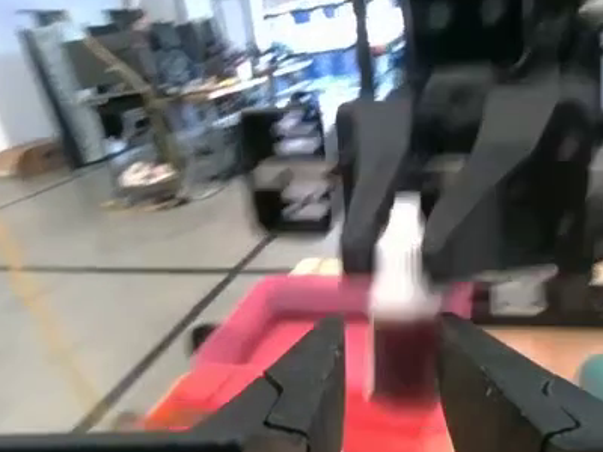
How far laterally do the gripper fingers have to travel to be aligned with the small bottle at (x=400, y=318) (metres)?
=> Right by 0.003 m
